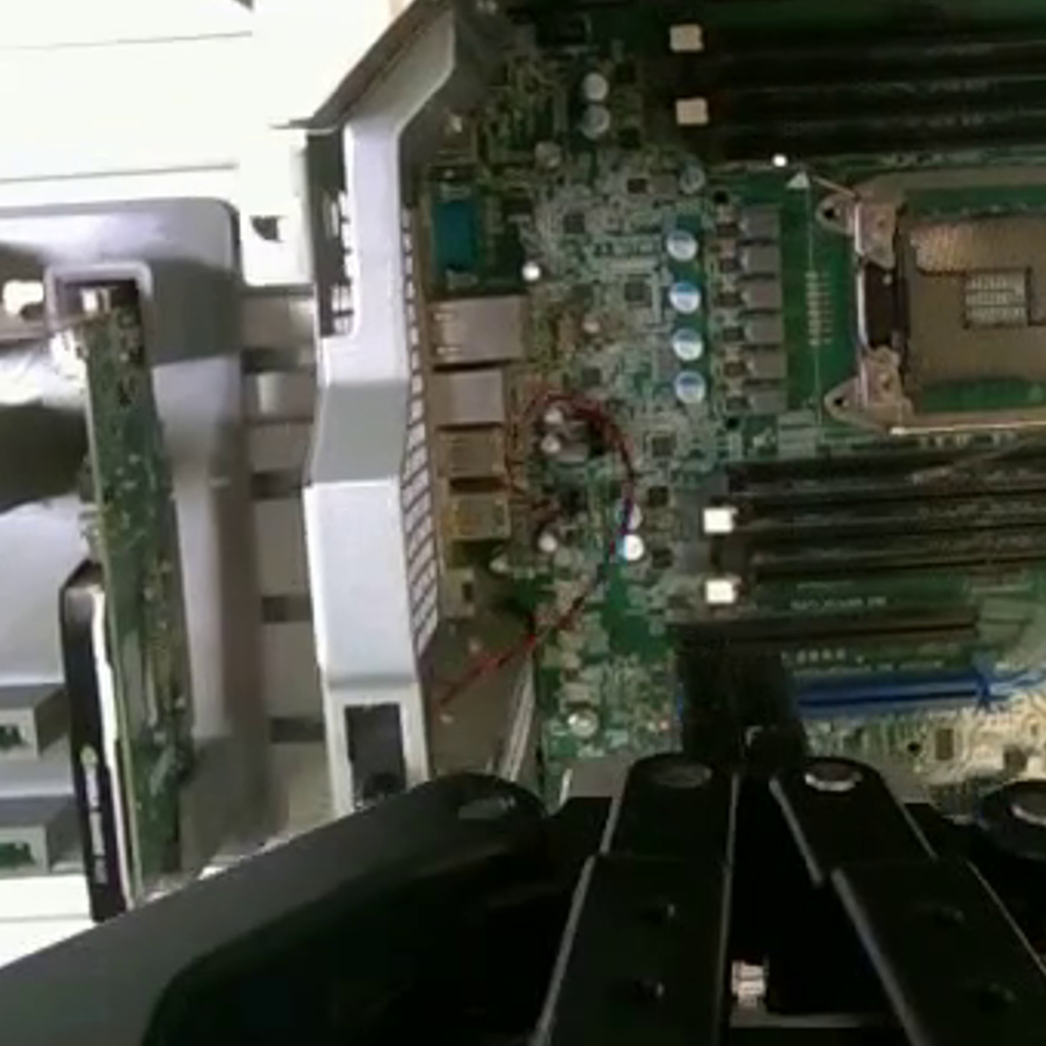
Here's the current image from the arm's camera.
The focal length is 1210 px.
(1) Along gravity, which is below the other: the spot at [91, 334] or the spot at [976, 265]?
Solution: The spot at [976, 265]
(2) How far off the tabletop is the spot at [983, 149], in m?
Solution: 0.017 m
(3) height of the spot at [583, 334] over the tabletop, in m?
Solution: 0.018 m
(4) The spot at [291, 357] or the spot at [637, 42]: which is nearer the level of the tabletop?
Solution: The spot at [291, 357]
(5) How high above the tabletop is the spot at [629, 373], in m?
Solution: 0.018 m
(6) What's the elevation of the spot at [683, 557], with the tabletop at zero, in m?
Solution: 0.019 m
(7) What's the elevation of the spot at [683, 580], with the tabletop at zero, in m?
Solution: 0.018 m
